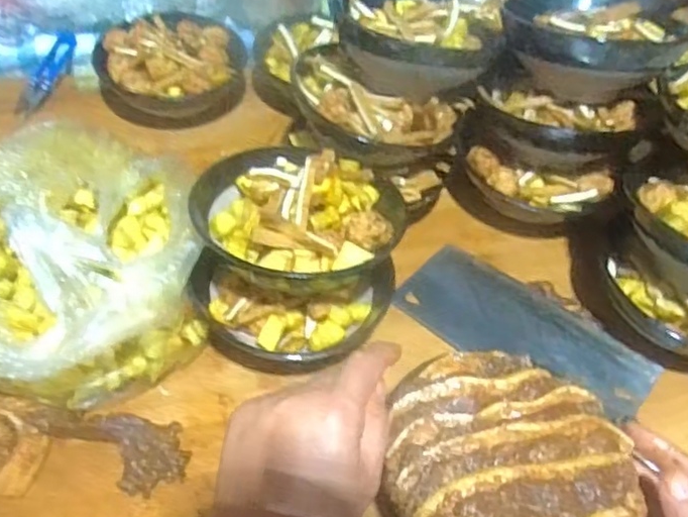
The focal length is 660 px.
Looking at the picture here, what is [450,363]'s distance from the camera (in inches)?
15.06

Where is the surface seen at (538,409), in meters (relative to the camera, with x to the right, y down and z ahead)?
(0.101, 0.079, 0.352)

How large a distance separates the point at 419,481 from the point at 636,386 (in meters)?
0.189

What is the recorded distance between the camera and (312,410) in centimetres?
29.4

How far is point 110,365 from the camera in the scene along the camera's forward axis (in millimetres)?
384

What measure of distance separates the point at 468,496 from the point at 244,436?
107 mm

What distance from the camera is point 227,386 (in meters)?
0.426

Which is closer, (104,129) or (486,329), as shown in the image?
(486,329)

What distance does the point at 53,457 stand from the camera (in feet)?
1.234

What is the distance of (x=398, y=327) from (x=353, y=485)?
179 mm

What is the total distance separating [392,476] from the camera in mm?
331

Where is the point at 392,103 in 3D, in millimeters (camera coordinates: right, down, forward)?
(34, -111, 475)

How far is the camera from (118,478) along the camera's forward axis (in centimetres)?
37.3

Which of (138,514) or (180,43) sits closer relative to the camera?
(138,514)

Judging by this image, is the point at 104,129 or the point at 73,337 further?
the point at 104,129

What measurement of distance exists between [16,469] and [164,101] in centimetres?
32.8

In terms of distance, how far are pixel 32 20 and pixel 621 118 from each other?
1.702ft

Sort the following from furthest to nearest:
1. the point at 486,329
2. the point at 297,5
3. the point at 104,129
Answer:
the point at 297,5 > the point at 104,129 > the point at 486,329

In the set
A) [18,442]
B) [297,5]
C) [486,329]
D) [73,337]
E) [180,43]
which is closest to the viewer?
[73,337]

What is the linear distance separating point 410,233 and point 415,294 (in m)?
0.064

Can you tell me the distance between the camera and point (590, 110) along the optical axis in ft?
1.578

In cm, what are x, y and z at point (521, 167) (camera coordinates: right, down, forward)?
(13.7, -7.1, 52.3)

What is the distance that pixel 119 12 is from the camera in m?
0.606
